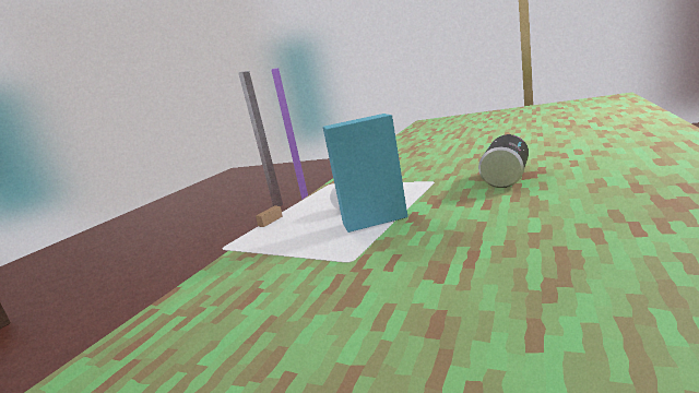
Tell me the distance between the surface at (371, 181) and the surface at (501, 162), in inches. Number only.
9.3
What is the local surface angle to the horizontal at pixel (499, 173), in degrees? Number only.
90
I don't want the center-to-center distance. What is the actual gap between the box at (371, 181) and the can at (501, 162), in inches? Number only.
6.2
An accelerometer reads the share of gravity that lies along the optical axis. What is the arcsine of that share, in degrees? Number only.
17
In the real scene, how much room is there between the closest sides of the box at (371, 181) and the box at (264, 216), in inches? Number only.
6.1
